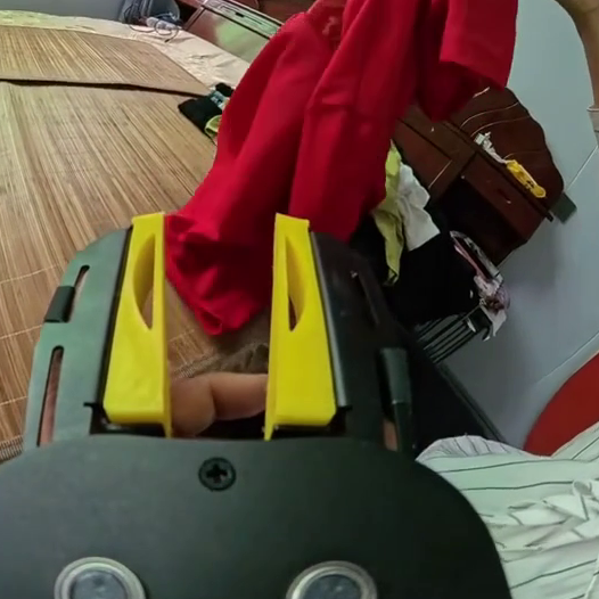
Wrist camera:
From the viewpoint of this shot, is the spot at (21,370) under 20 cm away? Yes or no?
no
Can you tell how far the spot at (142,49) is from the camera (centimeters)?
105.8 cm
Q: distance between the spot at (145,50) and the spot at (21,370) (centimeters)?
151.9 cm
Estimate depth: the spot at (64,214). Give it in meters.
0.391 m
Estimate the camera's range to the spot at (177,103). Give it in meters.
0.846 m
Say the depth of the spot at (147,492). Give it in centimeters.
4.7 cm
